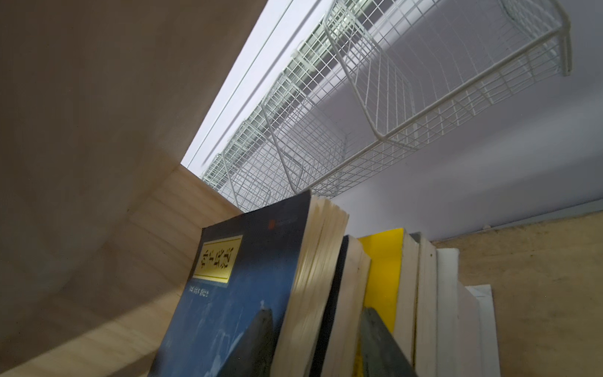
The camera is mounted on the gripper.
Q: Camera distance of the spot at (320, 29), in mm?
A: 283 mm
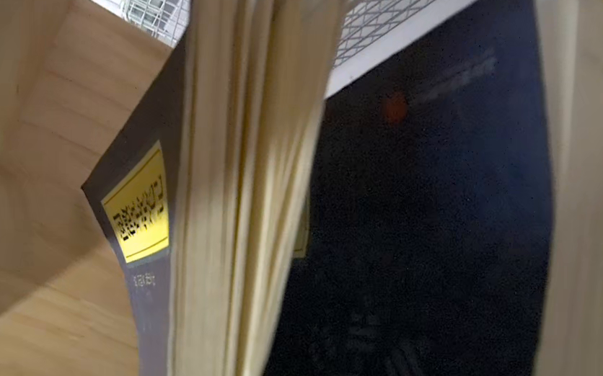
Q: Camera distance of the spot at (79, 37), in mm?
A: 252 mm
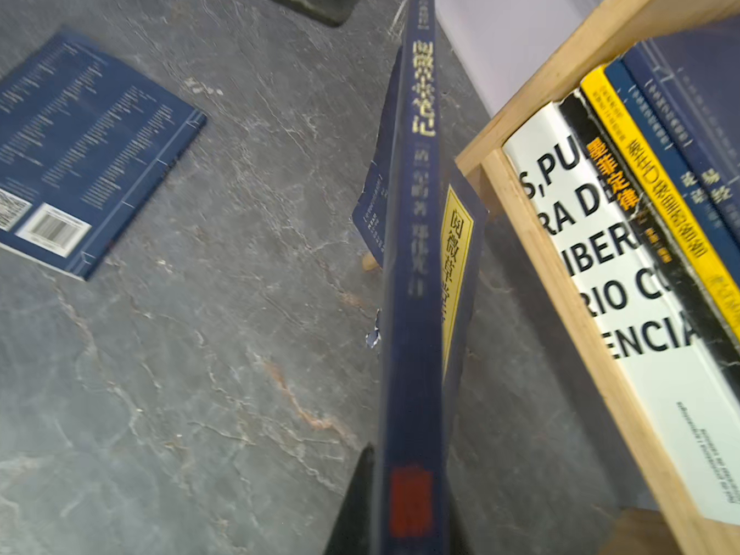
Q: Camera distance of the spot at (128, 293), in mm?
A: 315 mm
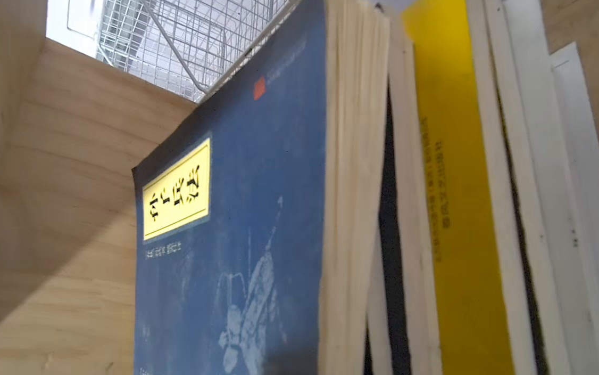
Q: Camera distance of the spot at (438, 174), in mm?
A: 130 mm
